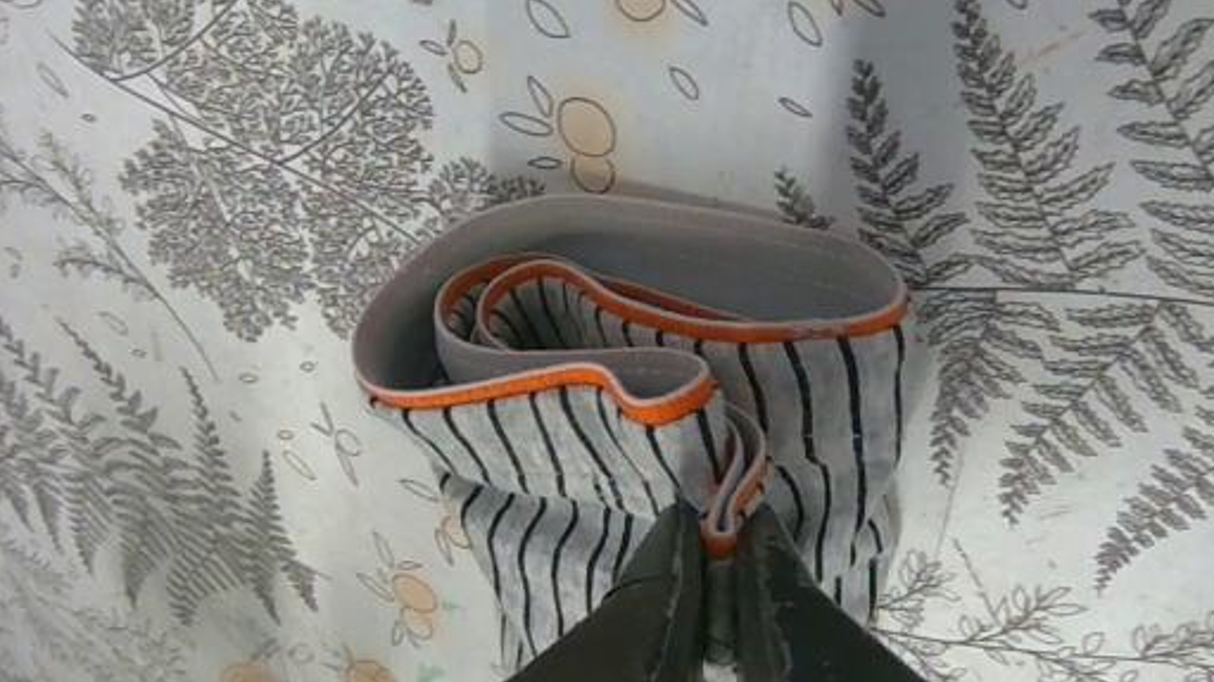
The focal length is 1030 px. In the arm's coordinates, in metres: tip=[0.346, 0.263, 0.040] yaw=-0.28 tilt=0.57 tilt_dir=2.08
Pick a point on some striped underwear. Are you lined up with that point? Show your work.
Striped underwear: at (630, 357)
Going straight down, the gripper lands at: (806, 413)
Gap right in the picture: about -0.010 m
Gap up in the picture: about 0.027 m
Picture right, in the arm's axes = (cos(yaw), sin(yaw)) = (cos(-0.28), sin(-0.28)) = (0.961, -0.276)
Picture up, in the arm's axes = (-sin(yaw), cos(yaw)) = (0.276, 0.961)
Move = gap right * picture right + gap up * picture up = -0.010 * (0.961, -0.276) + 0.027 * (0.276, 0.961) = (-0.002, 0.029) m
Goal = tip + move = (0.346, 0.263) + (-0.002, 0.029) = (0.344, 0.292) m
Distance to move = sqrt((-0.002)^2 + 0.029^2) = 0.029 m
Lined up (within 0.02 m)? 0.029 >= 0.02, so no
